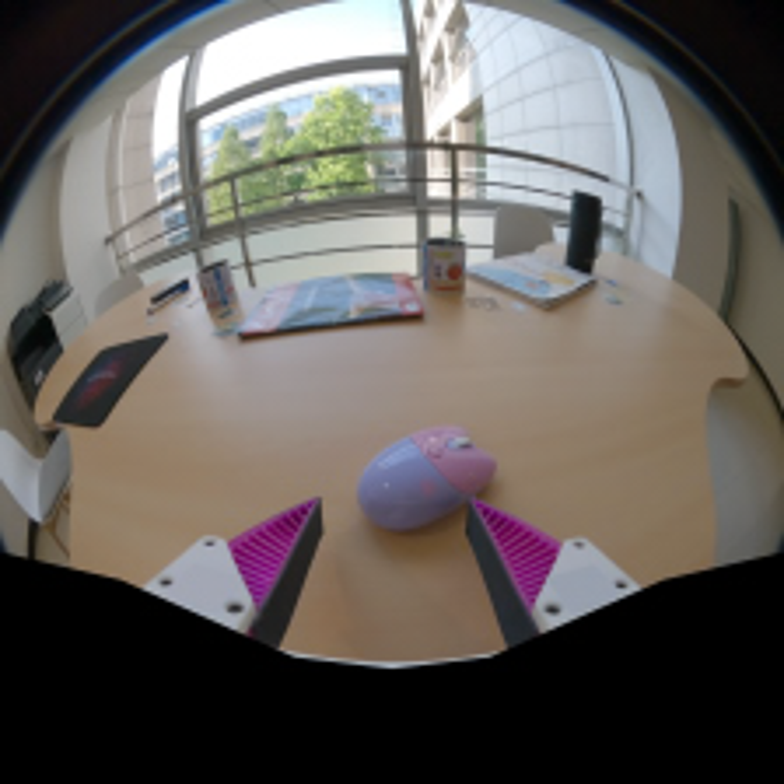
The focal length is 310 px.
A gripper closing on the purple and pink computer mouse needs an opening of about 5.4 centimeters.
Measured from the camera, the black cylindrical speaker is 51.3 centimeters away.
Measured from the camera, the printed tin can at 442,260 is 44.4 centimeters away.
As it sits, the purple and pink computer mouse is 4.1 centimeters tall.
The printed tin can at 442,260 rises 8.2 centimeters from the table.
